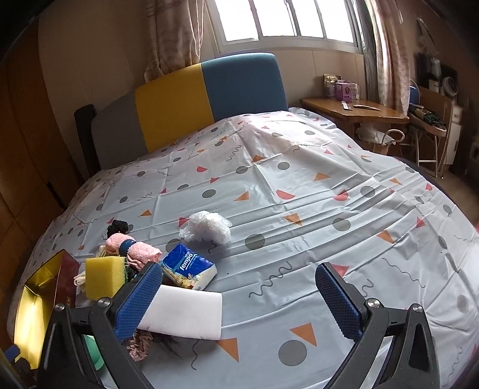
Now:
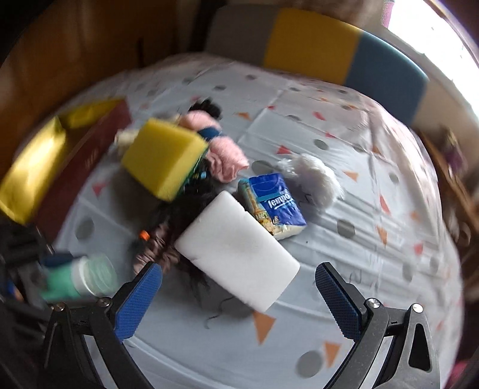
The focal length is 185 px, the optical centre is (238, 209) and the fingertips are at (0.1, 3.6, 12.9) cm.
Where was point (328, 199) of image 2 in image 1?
[221, 235]
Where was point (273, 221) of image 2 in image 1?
[188, 277]
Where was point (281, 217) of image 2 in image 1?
[192, 272]
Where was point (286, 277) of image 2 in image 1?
[217, 309]
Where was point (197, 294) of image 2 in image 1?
[174, 351]
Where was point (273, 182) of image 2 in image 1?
[177, 252]
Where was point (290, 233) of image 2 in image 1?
[208, 276]
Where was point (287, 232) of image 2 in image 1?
[204, 278]
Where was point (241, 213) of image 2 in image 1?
[165, 288]
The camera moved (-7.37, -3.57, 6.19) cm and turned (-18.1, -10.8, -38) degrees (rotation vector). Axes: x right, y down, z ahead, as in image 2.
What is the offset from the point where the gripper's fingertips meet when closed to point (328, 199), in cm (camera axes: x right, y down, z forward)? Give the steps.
In image 1: (221, 235)
Lens distortion: too large to triangulate
Estimated depth ≈ 19.4 cm
Right of the camera ≈ 10.4 cm
Down from the camera ≈ -1.1 cm
Offset = (right, down, depth) − fingertips = (10.4, -1.1, 19.4) − (0.1, 3.6, 12.9) = (10.3, -4.7, 6.5) cm
Between the fingers? no
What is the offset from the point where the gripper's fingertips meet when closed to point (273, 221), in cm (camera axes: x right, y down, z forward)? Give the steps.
In image 1: (188, 277)
Lens distortion: too large to triangulate
Estimated depth ≈ 17.6 cm
Right of the camera = (x − centre x) × depth / focal length = (273 − 238) × 17.6 / 185 = 3.3 cm
Down from the camera = (y − centre y) × depth / focal length = (221 − 209) × 17.6 / 185 = 1.1 cm
Offset = (right, down, depth) − fingertips = (3.3, 1.1, 17.6) − (0.1, 3.6, 12.9) = (3.2, -2.5, 4.7) cm
Between the fingers? no
